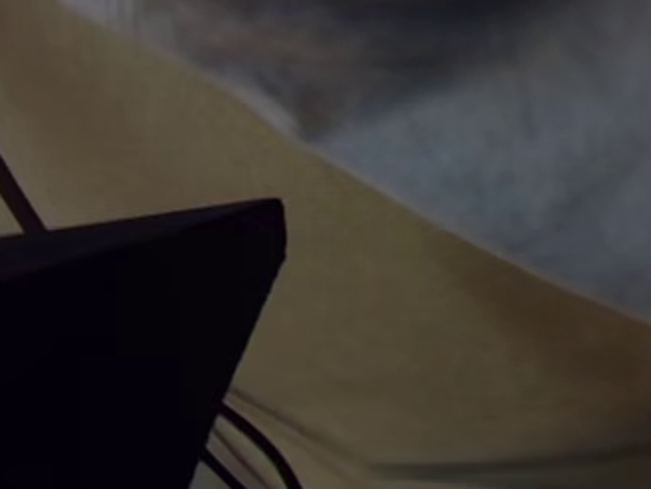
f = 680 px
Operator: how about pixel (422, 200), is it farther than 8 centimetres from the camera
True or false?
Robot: true
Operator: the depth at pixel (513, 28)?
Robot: 10.5 centimetres
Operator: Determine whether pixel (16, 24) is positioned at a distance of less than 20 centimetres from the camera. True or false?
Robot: true
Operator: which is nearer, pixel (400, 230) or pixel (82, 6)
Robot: pixel (82, 6)
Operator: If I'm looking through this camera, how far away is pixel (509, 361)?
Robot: 15.6 centimetres
